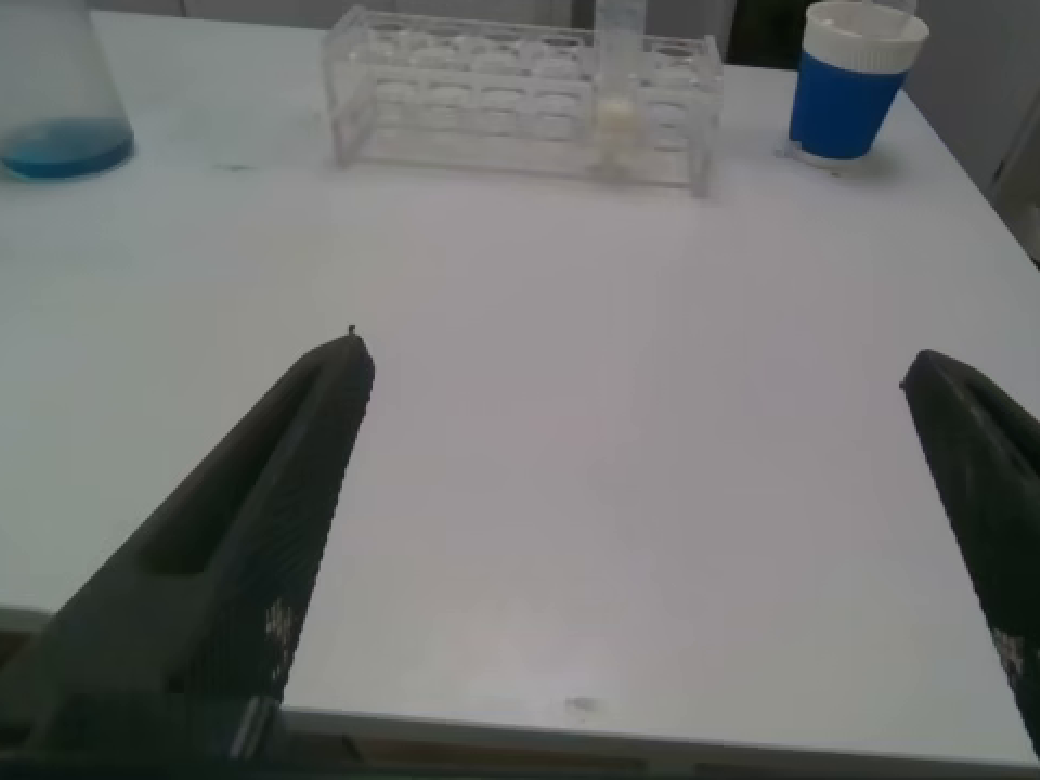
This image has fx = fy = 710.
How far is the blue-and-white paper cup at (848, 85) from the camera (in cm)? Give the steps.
Real size ~ 6.4 cm
Opposite edges: (799, 78), (898, 92)
Size in pixels = sqrt((898 - 799)**2 + (92 - 78)**2) = 100 px
Depth = focal length * real size / size in pixels = 710 * 6.4 / 100 = 45.4 cm
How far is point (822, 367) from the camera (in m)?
0.34
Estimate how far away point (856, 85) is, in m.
0.45
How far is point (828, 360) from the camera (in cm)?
34.1
